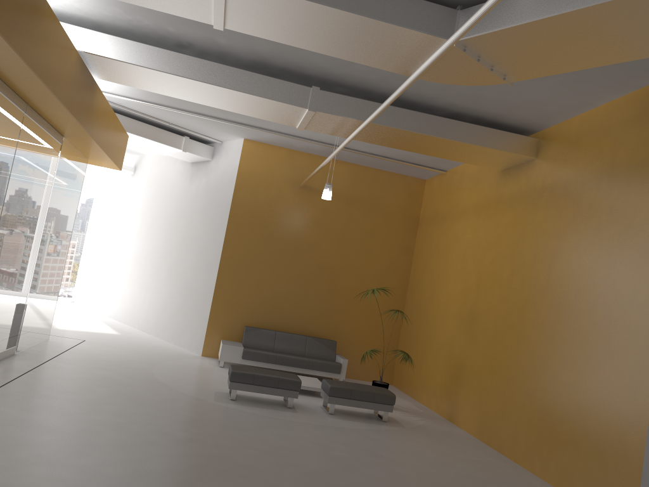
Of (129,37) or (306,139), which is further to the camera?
(306,139)

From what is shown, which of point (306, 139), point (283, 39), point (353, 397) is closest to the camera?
point (283, 39)

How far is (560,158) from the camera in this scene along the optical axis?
24.4ft

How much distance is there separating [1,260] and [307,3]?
498 cm

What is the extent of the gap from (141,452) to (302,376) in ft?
16.7

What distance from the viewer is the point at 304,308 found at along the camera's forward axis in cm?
1167

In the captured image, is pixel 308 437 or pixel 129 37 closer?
pixel 308 437

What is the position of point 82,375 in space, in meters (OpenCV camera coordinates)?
(-3.27, 1.79, 7.60)

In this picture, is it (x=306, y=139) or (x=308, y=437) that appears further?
(x=306, y=139)

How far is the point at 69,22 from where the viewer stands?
7214mm

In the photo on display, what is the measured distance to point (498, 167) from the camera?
8830 millimetres

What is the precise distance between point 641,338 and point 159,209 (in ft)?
37.0

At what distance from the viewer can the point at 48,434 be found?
5.05 metres

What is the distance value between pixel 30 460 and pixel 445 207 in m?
8.42

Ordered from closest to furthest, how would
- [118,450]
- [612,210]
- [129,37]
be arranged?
[118,450] < [612,210] < [129,37]

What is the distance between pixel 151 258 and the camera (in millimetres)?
13774

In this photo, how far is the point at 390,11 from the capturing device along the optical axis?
4.95 metres

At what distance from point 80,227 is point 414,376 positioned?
11.7m

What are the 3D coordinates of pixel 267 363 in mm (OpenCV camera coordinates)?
(-1054, 2231, 10439)

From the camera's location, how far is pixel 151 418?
6133 millimetres

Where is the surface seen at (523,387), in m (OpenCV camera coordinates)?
(2.57, 1.86, 7.25)

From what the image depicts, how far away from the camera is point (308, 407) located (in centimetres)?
820

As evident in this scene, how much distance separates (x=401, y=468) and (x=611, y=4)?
471 cm
